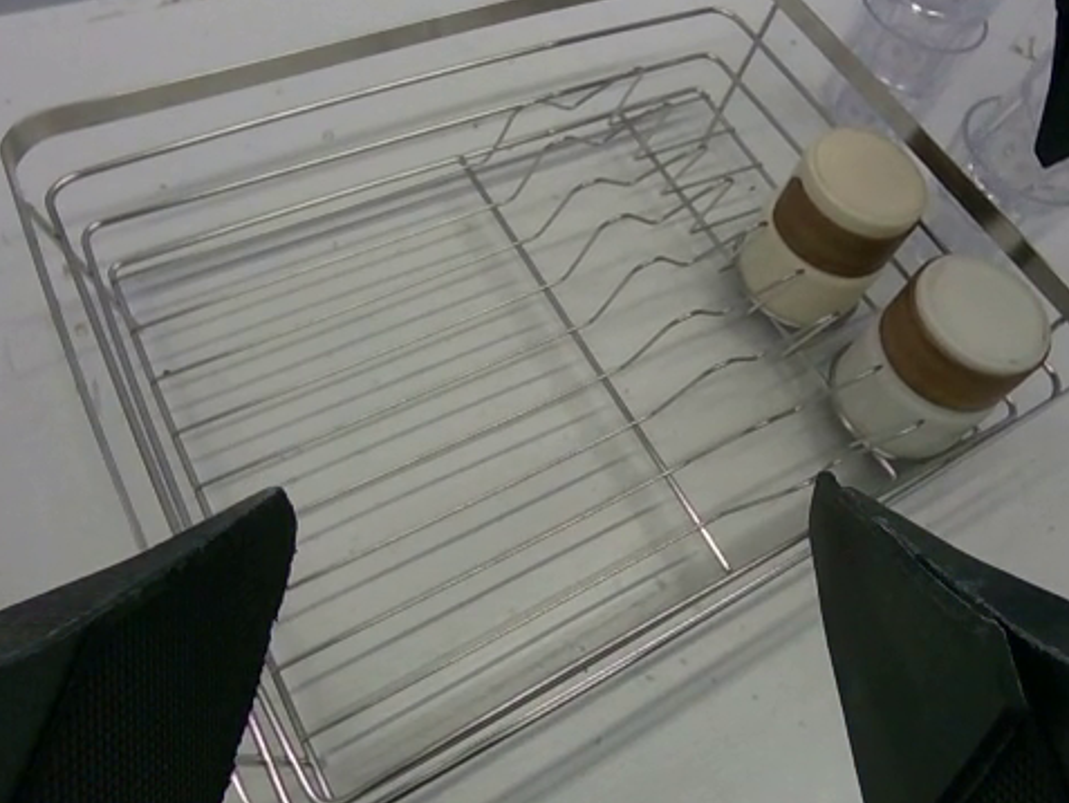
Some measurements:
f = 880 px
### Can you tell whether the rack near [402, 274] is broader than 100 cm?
no

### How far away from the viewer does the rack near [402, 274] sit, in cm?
approximately 47.8 cm

